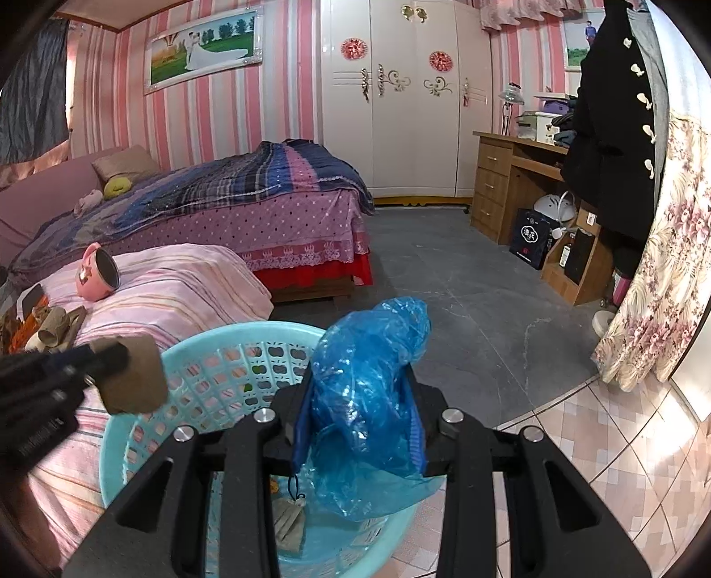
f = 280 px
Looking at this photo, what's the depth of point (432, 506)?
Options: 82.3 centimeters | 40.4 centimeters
40.4 centimeters

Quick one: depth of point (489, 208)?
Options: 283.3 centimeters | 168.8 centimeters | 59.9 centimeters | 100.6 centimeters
168.8 centimeters

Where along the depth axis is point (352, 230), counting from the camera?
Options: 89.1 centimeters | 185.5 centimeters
89.1 centimeters

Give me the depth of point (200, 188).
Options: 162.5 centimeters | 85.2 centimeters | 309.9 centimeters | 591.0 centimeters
85.2 centimeters

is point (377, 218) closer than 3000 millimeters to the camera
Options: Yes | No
Yes

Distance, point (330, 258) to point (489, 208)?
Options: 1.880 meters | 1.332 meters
1.332 meters

